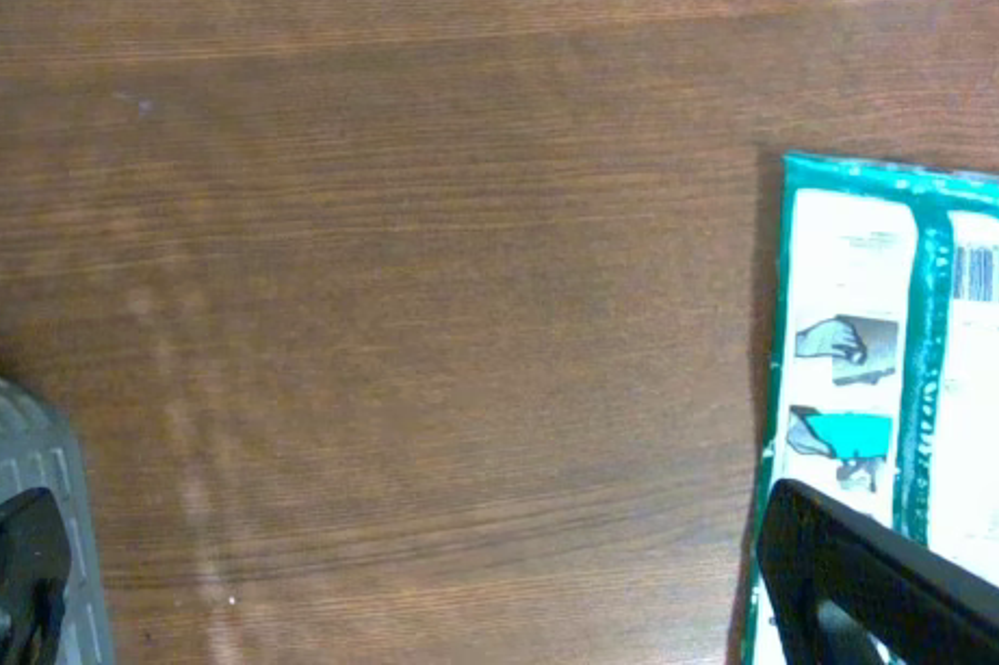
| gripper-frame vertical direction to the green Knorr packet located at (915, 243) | down |
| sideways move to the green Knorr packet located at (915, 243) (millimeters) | right by 254 |
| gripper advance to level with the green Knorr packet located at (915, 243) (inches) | 10.1 |
